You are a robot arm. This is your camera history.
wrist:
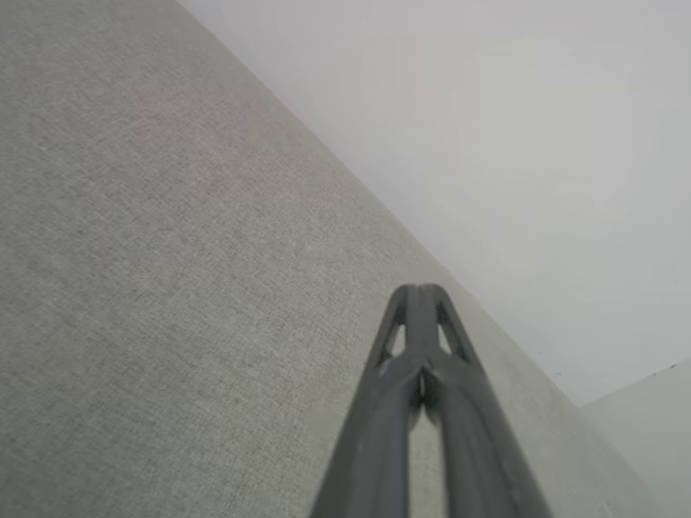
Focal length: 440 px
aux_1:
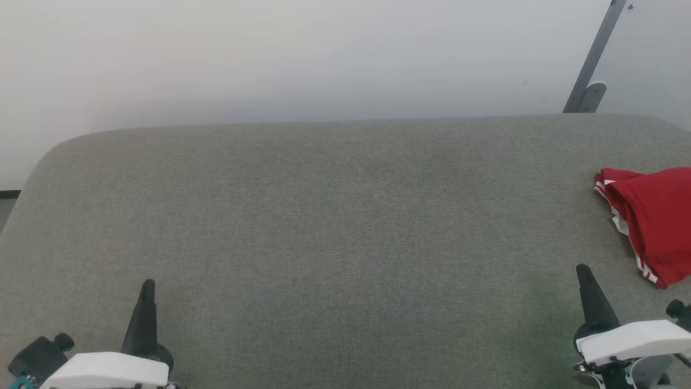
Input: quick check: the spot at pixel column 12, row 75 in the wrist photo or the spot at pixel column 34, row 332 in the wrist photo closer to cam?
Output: The spot at pixel column 34, row 332 in the wrist photo
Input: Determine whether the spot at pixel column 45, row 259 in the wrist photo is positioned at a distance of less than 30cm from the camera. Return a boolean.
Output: True
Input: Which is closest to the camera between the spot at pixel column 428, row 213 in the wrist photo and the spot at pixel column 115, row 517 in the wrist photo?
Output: The spot at pixel column 115, row 517 in the wrist photo
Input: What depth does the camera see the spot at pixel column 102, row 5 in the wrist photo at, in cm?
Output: 32.0cm
